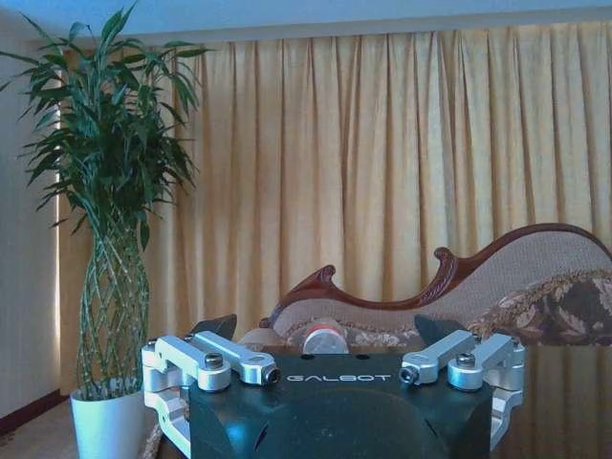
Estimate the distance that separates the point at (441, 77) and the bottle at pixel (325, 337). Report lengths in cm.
231

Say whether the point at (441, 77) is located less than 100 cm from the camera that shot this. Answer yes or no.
No

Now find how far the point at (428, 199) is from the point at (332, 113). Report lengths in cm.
82

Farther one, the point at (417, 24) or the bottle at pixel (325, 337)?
point at (417, 24)

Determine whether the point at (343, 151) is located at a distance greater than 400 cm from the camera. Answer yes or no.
No

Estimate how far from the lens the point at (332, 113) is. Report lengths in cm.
241

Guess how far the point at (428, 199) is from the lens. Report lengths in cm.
234

